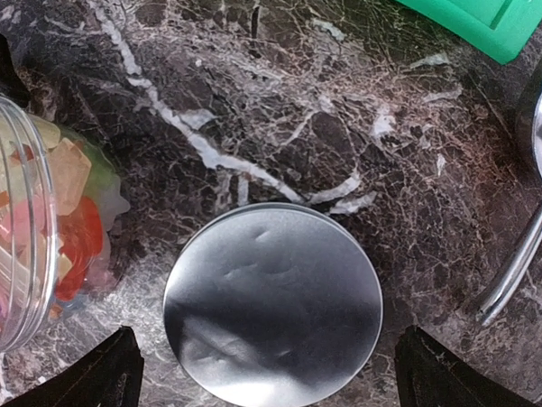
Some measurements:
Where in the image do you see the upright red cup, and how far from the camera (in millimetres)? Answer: I can't see the upright red cup here.
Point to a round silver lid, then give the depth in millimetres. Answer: [274, 313], 104 millimeters
